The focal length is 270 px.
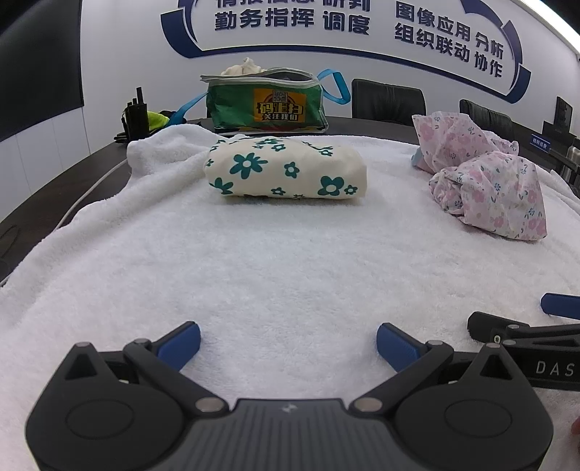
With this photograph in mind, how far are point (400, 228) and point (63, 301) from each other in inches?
12.43

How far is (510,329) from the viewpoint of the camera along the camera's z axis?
4.18 inches

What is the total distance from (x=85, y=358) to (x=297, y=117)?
63.8 centimetres

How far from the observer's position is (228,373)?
132mm

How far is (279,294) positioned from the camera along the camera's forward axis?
180mm

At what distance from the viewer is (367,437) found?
0.047 m

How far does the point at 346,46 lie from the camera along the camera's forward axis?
181.1cm

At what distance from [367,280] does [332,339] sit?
6.0cm

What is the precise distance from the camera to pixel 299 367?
13.7 cm

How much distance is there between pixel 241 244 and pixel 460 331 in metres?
0.183

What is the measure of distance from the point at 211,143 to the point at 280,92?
0.246m

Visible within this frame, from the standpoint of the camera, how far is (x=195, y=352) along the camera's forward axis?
0.450 ft

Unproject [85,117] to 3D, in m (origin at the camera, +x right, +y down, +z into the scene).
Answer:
(-1.764, -1.249, 1.528)

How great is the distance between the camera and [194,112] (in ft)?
6.833

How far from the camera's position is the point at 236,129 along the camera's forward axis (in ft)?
1.914

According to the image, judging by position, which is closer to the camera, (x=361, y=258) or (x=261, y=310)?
(x=261, y=310)

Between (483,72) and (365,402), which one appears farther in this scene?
(483,72)

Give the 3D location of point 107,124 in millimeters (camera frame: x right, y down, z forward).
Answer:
(-1670, -1261, 1776)

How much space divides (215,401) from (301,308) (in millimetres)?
112

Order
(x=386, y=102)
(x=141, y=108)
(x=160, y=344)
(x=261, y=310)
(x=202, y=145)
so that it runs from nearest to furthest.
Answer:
1. (x=160, y=344)
2. (x=261, y=310)
3. (x=202, y=145)
4. (x=141, y=108)
5. (x=386, y=102)

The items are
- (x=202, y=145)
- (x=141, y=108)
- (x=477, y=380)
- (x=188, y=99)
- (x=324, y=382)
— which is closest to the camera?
(x=477, y=380)

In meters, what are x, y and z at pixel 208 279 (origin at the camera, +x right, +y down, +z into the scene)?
(-0.060, 0.011, 0.190)

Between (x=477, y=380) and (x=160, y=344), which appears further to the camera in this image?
(x=160, y=344)
